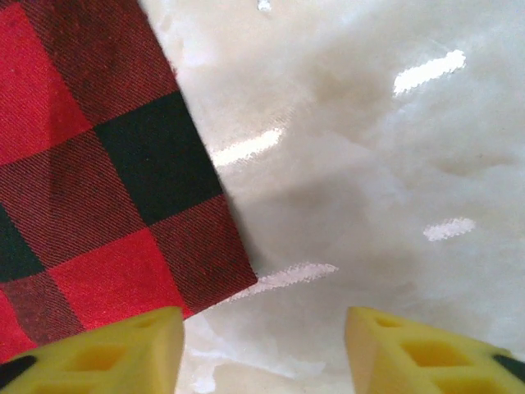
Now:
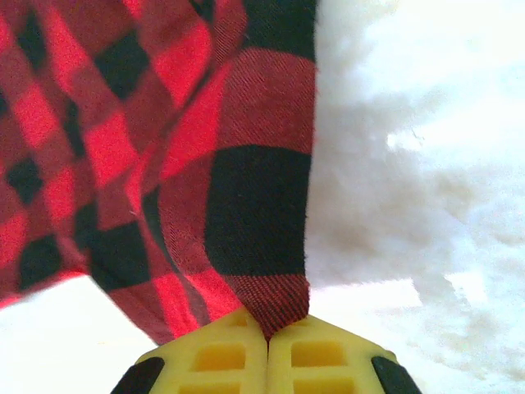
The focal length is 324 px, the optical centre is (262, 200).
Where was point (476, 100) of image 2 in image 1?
out of view
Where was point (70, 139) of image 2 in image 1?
out of view
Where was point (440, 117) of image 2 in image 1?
out of view
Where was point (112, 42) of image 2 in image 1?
out of view
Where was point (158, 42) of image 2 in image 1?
out of view
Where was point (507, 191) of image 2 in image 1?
[442, 70]
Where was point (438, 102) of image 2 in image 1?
out of view
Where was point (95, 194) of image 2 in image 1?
out of view
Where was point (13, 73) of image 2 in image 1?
out of view
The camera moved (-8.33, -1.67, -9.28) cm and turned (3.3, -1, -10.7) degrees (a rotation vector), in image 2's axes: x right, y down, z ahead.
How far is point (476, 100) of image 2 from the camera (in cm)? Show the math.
Match in image 1: out of view, so can't triangulate
Estimated depth: about 18.4 cm
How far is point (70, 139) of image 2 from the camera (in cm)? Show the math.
Match in image 1: out of view, so can't triangulate
Estimated depth: about 26.3 cm
